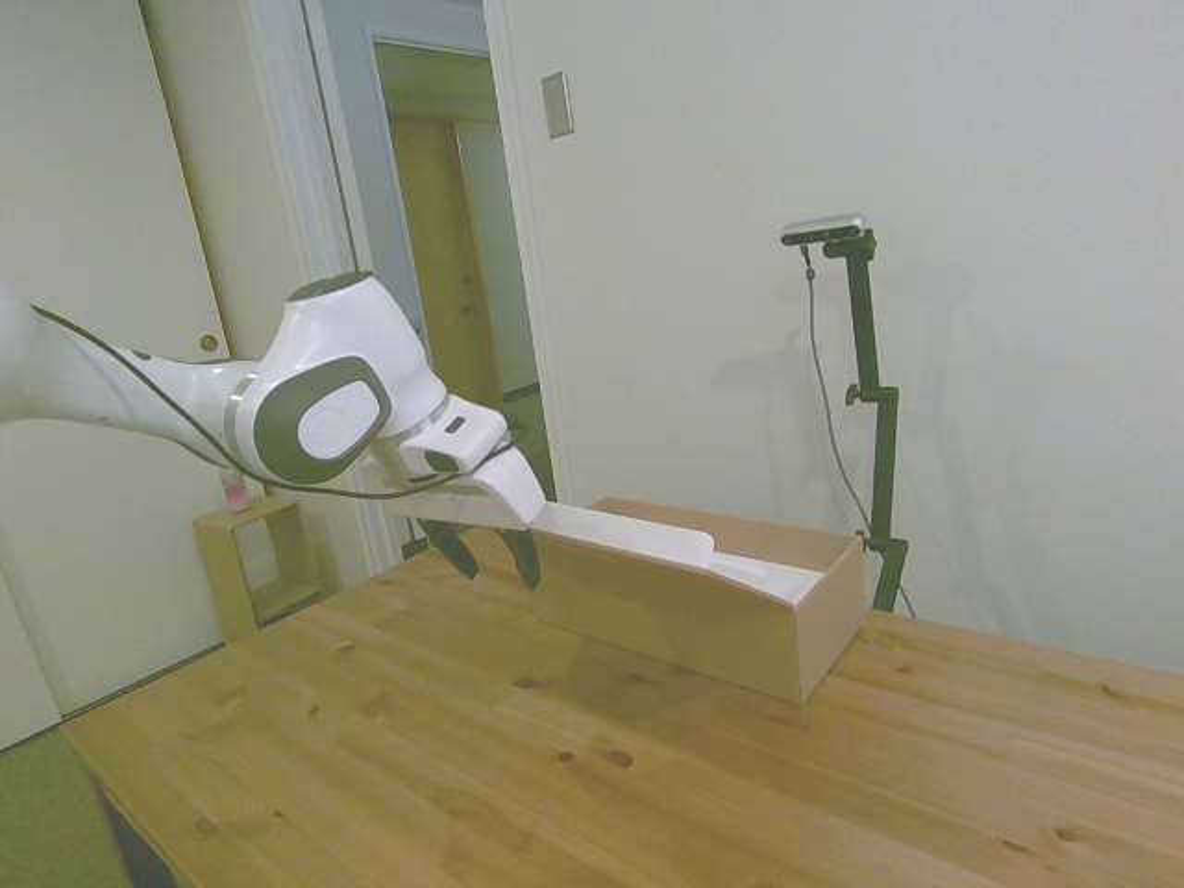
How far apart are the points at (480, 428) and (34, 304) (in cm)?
31.4
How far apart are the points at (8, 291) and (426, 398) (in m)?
0.290
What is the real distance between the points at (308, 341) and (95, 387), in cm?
15.2
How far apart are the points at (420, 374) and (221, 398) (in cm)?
15.5
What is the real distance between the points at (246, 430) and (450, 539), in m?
0.272
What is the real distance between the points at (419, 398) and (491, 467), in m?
0.085
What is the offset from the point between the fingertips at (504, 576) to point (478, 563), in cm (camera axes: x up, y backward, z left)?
1.0, -2.5, 3.1
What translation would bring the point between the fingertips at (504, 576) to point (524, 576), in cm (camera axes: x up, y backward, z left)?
0.8, 4.3, -2.6
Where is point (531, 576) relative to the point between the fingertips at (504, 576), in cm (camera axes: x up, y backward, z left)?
0.7, 4.0, -3.3
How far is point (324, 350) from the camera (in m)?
0.562
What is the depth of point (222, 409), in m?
0.566
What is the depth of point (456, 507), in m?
0.694
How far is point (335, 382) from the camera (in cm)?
54.8
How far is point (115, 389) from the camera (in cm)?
54.4
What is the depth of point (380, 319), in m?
0.588
